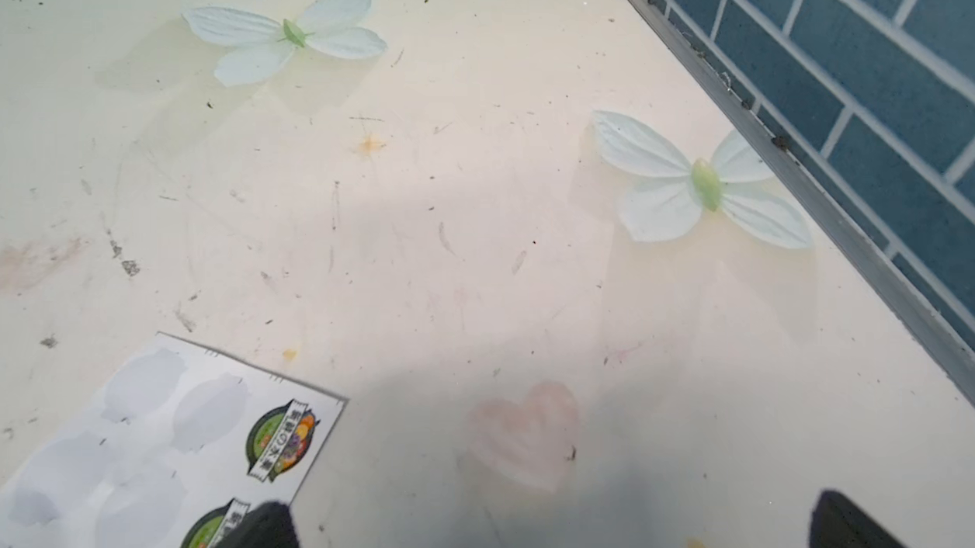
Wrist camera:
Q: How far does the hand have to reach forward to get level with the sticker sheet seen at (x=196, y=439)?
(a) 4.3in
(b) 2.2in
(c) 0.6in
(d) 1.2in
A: b
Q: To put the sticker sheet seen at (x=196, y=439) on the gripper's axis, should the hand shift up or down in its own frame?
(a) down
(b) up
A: a
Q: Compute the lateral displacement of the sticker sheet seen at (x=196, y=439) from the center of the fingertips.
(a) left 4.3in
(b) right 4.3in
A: a
